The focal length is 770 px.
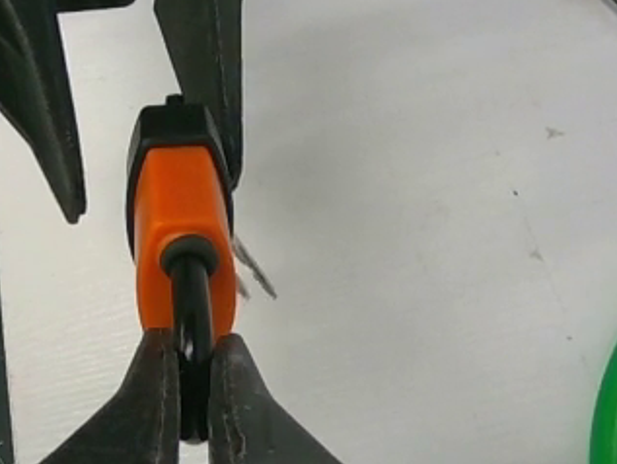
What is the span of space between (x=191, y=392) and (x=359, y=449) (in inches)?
8.30

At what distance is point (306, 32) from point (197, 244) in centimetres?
27.7

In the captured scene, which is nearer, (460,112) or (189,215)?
(189,215)

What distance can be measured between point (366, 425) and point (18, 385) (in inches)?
6.04

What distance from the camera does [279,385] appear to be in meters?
0.318

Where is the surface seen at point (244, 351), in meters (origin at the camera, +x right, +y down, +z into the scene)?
(-0.011, 0.021, 0.131)

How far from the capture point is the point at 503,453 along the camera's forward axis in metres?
0.302

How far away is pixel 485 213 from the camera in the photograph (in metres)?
0.346

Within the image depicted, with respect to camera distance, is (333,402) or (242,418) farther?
(333,402)

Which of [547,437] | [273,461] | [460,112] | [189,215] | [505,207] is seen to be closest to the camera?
[273,461]

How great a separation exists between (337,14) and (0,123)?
0.185m

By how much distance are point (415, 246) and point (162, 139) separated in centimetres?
19.9

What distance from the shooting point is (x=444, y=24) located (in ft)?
1.287

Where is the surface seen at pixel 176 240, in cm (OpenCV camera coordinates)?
(-2.5, 0.2, 14.0)

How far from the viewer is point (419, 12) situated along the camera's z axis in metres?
0.396

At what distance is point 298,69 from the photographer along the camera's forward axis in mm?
387

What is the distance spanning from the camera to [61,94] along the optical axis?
0.565 ft

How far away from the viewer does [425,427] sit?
1.010 ft

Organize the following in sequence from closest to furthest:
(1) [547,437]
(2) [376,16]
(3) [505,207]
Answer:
(1) [547,437] → (3) [505,207] → (2) [376,16]

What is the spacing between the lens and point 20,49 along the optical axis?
0.573 ft

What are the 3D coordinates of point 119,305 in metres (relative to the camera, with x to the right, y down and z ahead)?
(-0.086, 0.033, 0.339)

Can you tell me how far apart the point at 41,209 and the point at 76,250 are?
0.101ft

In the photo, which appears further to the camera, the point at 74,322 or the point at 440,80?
the point at 440,80
